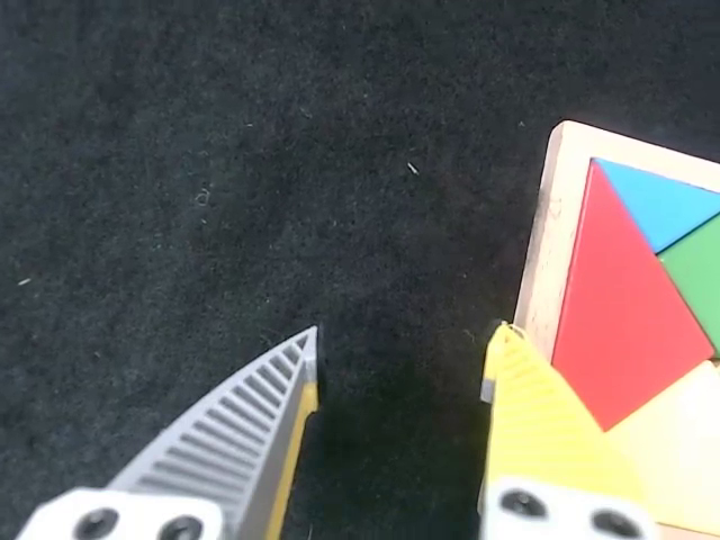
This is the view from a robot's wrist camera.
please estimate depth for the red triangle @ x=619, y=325 15.2 centimeters
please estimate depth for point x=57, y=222 14.7 centimeters
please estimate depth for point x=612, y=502 6.9 centimeters
